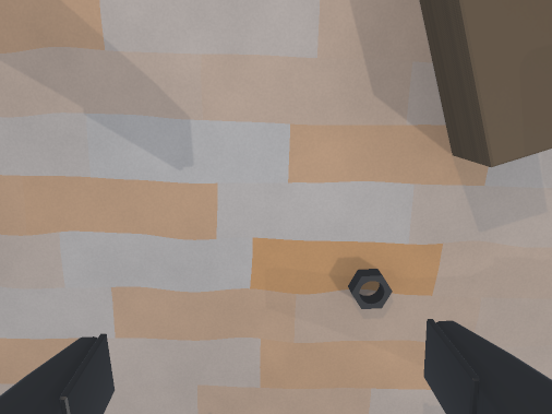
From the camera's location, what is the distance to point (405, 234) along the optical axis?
0.16 metres

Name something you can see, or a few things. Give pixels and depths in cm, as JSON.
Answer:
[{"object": "block", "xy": [494, 51], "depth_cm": 12.3}, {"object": "nut", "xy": [374, 297], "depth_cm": 16.6}]

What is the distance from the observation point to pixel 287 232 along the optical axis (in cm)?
16.2

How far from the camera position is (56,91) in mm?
146

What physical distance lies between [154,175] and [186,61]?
40 mm

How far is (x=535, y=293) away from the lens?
0.17m

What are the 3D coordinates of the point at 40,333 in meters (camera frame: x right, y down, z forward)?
(-0.090, 0.048, 0.167)

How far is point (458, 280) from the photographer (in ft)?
0.56

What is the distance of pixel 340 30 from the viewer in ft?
0.48

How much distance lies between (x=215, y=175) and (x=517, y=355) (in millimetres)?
137

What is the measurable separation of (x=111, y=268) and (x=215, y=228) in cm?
4.1

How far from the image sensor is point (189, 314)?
0.17 m

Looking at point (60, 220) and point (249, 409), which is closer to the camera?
point (60, 220)

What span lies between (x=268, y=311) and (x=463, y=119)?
9.4 cm

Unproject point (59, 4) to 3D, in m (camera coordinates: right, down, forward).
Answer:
(-0.069, -0.064, 0.140)

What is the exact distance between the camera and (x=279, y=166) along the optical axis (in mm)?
156
